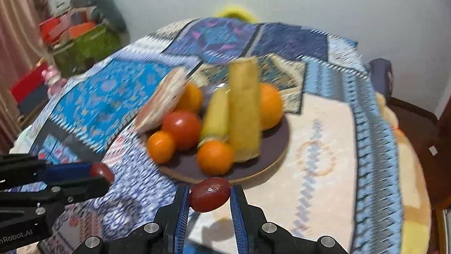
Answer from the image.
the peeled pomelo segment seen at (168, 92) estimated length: 10.2 cm
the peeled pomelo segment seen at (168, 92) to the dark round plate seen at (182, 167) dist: 9.1 cm
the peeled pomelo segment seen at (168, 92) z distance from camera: 22.5 cm
